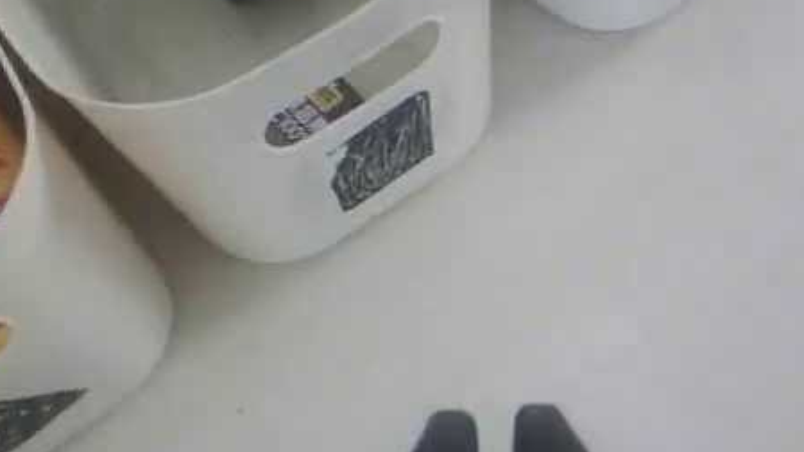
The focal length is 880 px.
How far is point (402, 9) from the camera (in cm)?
31.5
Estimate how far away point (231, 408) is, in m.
0.388
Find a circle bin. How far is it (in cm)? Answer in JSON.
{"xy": [282, 162], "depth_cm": 34.0}
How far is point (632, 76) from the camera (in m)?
0.449
